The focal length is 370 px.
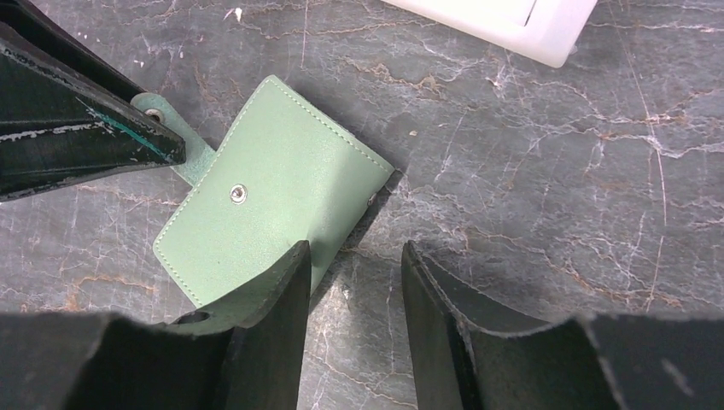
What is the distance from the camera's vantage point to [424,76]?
0.159m

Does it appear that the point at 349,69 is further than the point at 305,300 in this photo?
Yes

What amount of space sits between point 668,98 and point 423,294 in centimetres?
11.5

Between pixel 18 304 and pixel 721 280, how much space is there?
36.4cm

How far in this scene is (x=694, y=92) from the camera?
12.5cm

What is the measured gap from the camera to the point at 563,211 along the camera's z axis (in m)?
0.135

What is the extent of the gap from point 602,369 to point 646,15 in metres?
0.155

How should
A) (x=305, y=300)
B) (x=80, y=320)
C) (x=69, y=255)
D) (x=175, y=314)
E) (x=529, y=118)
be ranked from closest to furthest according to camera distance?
(x=80, y=320)
(x=305, y=300)
(x=529, y=118)
(x=175, y=314)
(x=69, y=255)

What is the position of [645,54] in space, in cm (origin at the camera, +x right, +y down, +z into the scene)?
(10.2, -5.5, 13.1)

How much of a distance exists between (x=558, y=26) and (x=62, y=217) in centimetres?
28.5

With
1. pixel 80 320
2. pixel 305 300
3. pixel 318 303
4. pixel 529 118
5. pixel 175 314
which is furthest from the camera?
pixel 175 314

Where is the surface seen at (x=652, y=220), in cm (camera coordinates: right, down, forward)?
(10.1, 0.5, 12.6)

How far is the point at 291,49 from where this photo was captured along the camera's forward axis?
18.4cm

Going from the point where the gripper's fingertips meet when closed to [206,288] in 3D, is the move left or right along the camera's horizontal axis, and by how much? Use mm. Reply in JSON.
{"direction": "left", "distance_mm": 69}

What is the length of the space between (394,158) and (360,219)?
3.0 cm

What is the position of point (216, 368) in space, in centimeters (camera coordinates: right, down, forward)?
(-2.0, 2.3, 5.2)

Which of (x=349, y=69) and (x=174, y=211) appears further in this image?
(x=174, y=211)

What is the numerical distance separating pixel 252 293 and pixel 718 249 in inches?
5.74

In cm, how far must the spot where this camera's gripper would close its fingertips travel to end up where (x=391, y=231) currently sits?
1.8

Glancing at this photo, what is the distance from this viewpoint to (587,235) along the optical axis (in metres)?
0.132

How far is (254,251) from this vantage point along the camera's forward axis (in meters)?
0.160

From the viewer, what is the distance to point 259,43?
0.192m

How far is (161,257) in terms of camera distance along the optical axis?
7.16 inches

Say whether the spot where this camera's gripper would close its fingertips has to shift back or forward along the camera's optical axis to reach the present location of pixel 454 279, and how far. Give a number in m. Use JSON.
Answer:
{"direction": "back", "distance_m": 0.048}

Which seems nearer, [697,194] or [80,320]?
[80,320]

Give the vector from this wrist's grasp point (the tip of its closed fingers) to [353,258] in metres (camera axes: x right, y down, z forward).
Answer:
(-0.002, 0.006, 0.013)

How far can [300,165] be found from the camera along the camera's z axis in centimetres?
15.6
